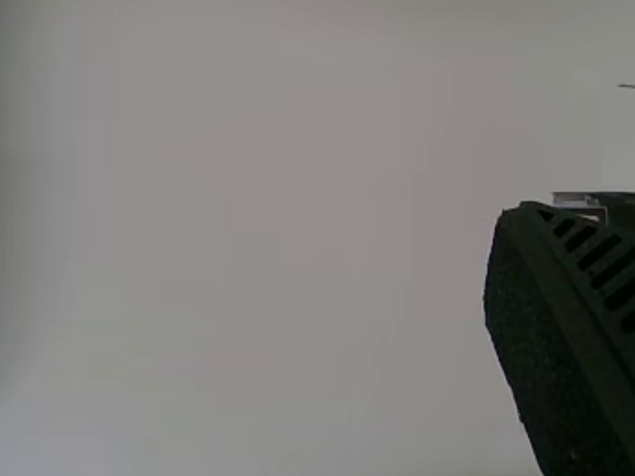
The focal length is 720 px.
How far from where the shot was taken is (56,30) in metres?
0.33

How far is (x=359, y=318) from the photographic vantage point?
357 millimetres

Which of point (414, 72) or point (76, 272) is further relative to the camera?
point (414, 72)

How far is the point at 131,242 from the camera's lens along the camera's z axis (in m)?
0.34

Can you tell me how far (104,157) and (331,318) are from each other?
13.3 centimetres

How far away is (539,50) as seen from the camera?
0.38m

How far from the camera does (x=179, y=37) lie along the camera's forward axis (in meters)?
0.34

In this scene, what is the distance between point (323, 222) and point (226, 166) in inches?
2.16

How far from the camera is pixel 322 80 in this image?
35.5 cm

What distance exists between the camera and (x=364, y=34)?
359mm

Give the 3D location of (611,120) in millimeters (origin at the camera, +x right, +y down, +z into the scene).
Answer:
(154, -62, 382)

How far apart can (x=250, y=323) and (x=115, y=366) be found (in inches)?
2.57

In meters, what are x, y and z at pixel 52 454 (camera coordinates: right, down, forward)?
(-0.120, 0.098, 0.331)

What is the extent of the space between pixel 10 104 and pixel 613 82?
0.31 metres

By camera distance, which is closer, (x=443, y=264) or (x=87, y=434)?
(x=87, y=434)

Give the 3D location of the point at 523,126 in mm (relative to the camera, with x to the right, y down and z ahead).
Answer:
(106, -58, 373)

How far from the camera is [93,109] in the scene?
33.6 centimetres

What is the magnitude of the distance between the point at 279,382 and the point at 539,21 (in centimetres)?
22.9

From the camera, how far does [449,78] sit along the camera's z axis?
36.7 cm

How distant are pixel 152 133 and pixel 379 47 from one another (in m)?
0.12
